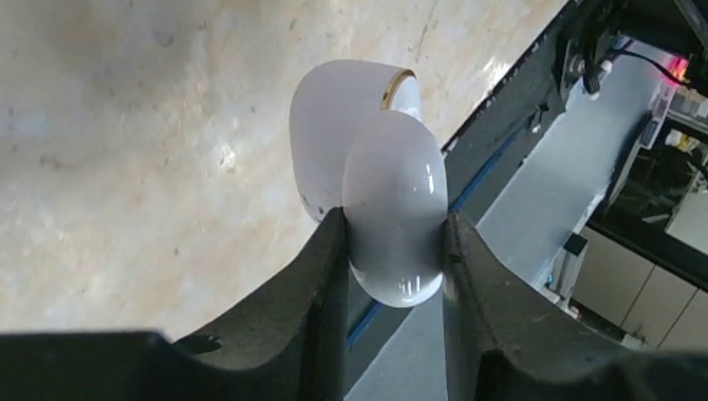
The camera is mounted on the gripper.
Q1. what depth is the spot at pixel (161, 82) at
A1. 16.3 cm

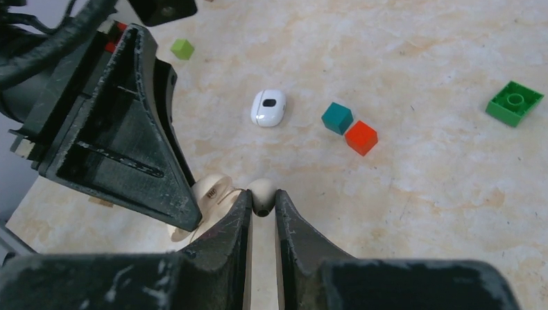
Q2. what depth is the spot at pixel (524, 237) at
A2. 25.9 cm

